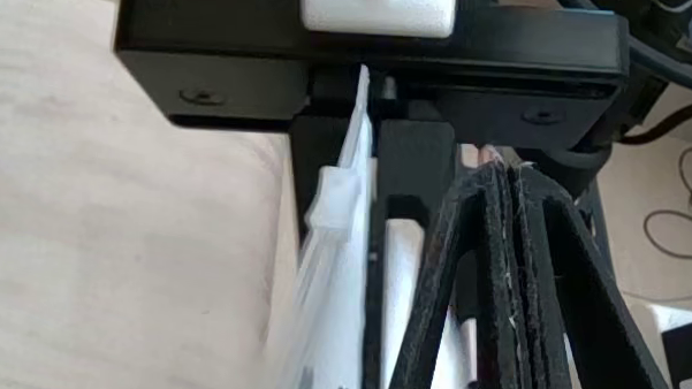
The point at (212, 380) is at a depth of 12 inches.
By my estimate, the point at (398, 44) is 7 inches from the camera.
Between the point at (274, 16) and the point at (212, 380), the distance is 7 inches.
The estimated depth of the point at (90, 322) from the camera is 12 inches.
The camera sees the point at (48, 99) at a depth of 15 inches.
The estimated depth of the point at (419, 88) from the camera is 7 inches.
The point at (205, 229) lies at roughly 14 inches from the camera.
Between the point at (48, 99) and the point at (205, 229), the distance is 4 inches.
